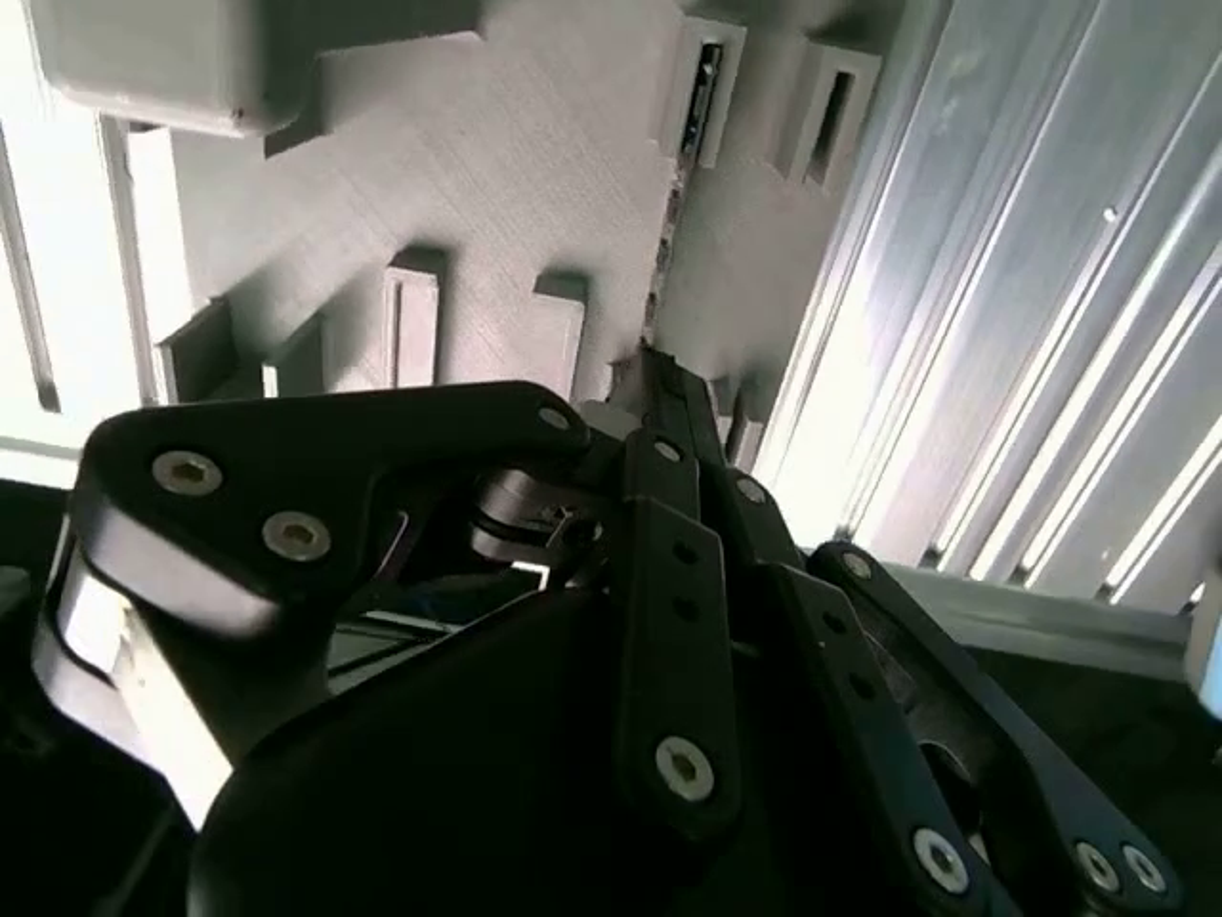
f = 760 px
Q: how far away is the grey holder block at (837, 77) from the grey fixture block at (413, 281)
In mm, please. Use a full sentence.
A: Measured in 3D, the distance from the grey fixture block at (413, 281) to the grey holder block at (837, 77) is 137 millimetres.
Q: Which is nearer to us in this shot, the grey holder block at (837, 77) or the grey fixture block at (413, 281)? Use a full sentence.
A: For the grey holder block at (837, 77) versus the grey fixture block at (413, 281), closer to the camera is the grey holder block.
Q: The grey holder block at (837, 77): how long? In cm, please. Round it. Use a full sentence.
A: The longest measurement of the grey holder block at (837, 77) is around 3 centimetres.
